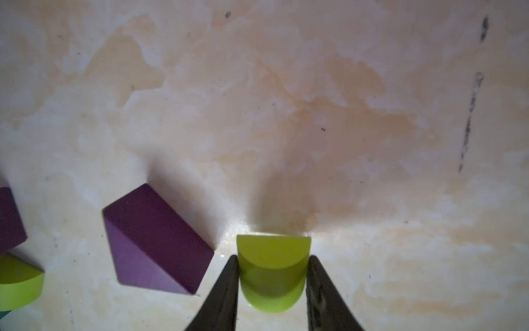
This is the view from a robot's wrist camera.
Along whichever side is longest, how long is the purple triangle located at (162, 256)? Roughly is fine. Approximately 6 centimetres.
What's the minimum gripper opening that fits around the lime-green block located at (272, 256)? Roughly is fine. Approximately 3 centimetres.
